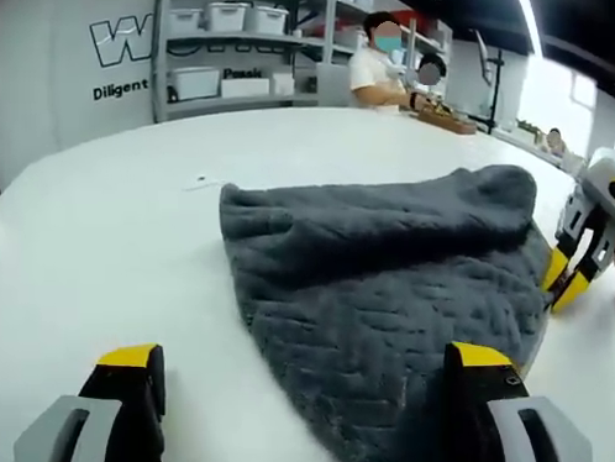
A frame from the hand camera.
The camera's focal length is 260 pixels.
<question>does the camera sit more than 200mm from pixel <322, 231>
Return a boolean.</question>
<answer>False</answer>
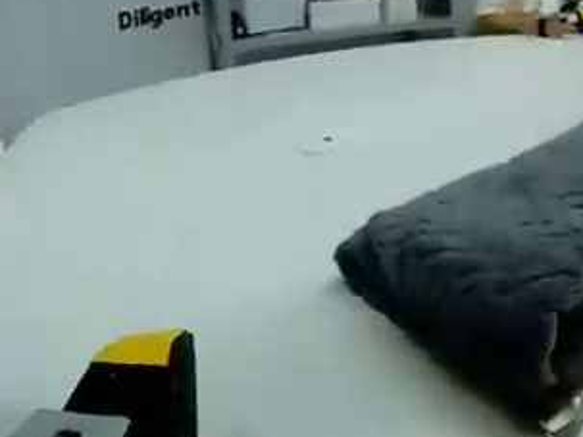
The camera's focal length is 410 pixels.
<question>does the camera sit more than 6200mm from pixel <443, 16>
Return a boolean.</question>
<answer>False</answer>
